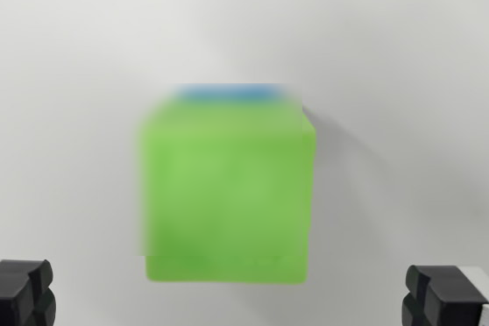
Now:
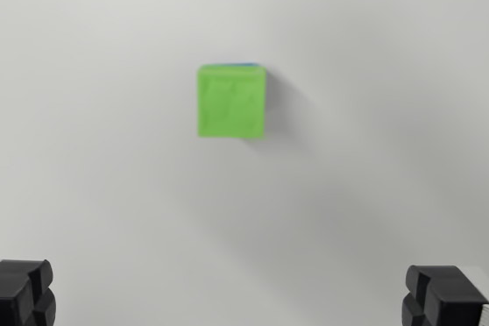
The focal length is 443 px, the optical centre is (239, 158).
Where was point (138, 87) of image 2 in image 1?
[52, 133]
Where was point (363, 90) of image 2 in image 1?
[478, 139]
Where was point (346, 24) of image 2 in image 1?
[454, 13]
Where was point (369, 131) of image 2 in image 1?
[484, 212]
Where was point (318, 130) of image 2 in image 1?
[390, 210]
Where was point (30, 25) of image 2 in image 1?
out of view
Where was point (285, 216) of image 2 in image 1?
out of view
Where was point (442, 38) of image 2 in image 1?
out of view
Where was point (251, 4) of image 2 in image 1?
out of view
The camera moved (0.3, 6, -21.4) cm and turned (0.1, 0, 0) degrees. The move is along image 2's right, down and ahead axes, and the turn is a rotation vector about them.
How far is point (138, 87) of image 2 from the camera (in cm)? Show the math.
Match in image 1: (52, 133)
Lens distortion: small
With the camera's turn undone = (52, 133) rotated by (-0.1, 0, 0) degrees = (52, 134)
Shift in x = 52 − 138 = -86 px
Pixels from centre = 52 − 239 = -187 px
Depth = (focal length × move right − pixels from centre × move ahead) ÷ shift = (443 × 0.3 − (-187) × (-21.4)) ÷ (-86) = (132.9 − 4001.8) ÷ (-86) = -3868.9 ÷ (-86) = 45.0 cm
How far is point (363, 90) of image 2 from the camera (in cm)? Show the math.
Match in image 1: (478, 139)
Lens distortion: small
With the camera's turn undone = (478, 139) rotated by (-0.1, 0, 0) degrees = (478, 140)
Shift in x = 478 − 363 = 115 px
Pixels from centre = 478 − 239 = 239 px
Depth = (focal length × move right − pixels from centre × move ahead) ÷ shift = (443 × 0.3 − 239 × (-21.4)) ÷ 115 = (132.9 − (-5114.6)) ÷ 115 = 5247.5 ÷ 115 = 45.6 cm
